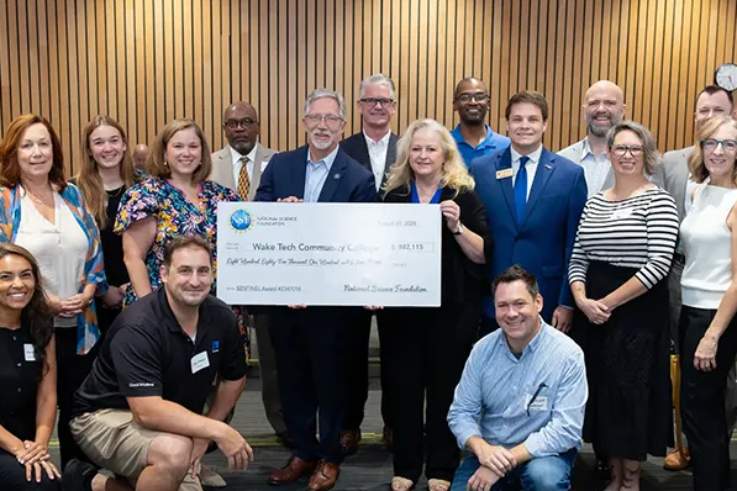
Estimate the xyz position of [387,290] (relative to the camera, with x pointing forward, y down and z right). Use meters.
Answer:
(3.90, 0.19, 0.08)

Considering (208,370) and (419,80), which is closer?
(208,370)

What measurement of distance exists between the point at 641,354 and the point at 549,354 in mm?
524

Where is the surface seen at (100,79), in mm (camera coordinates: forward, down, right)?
(9593, -1675, -2713)

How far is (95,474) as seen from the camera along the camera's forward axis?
3723 mm

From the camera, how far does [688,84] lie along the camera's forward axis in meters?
10.2

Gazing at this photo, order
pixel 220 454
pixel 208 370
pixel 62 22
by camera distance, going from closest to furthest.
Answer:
pixel 208 370, pixel 220 454, pixel 62 22

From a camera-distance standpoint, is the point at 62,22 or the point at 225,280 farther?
the point at 62,22

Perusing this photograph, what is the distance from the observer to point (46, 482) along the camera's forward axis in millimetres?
3063

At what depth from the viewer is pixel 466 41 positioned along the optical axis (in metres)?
9.91

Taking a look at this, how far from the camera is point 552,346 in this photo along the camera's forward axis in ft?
11.2

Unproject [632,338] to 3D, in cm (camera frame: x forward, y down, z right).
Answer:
(370, 37, 104)

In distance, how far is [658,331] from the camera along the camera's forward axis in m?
3.71

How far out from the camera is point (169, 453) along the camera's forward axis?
3250 mm

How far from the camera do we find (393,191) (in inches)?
158

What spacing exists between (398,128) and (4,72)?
4.08 m

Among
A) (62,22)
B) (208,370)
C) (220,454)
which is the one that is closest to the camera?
(208,370)

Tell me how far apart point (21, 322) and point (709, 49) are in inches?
344

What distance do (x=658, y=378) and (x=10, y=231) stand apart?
2628mm

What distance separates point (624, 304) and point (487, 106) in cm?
172

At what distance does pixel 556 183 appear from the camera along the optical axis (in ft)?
13.0

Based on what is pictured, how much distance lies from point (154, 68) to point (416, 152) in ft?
20.9

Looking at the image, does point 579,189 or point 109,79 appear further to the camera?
point 109,79
